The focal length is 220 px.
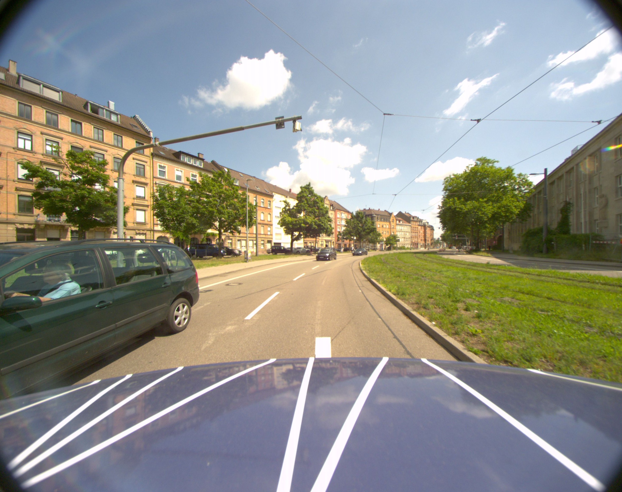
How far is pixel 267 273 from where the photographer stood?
1511 centimetres

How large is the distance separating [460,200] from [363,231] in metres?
26.2

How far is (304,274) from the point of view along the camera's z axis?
45.5 ft

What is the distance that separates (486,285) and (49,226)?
4080cm

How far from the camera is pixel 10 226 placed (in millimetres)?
23012

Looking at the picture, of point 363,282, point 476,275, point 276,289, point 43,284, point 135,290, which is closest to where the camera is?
point 43,284

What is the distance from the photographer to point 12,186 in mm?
23125

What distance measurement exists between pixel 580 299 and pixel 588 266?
1390 cm

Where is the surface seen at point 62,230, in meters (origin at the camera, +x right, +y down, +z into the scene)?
(-29.81, -2.07, 26.08)

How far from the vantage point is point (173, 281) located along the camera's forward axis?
4.13 meters

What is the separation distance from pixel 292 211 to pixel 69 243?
2878 centimetres

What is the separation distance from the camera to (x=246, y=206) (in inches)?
1020

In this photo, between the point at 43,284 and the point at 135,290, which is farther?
the point at 135,290

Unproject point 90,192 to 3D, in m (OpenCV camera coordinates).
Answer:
(-16.03, -4.05, 15.81)

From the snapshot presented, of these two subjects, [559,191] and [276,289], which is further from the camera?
[559,191]

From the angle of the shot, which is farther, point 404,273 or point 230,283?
point 404,273

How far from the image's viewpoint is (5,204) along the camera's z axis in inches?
895

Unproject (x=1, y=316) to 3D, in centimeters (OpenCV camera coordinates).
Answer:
(-278, 61, 195)

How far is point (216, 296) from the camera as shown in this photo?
26.3 ft

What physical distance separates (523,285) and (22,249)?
4259cm

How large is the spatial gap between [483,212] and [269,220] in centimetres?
4328

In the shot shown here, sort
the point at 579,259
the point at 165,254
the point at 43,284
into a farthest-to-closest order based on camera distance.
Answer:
the point at 579,259 → the point at 165,254 → the point at 43,284

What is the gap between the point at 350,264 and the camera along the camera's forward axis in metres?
21.4
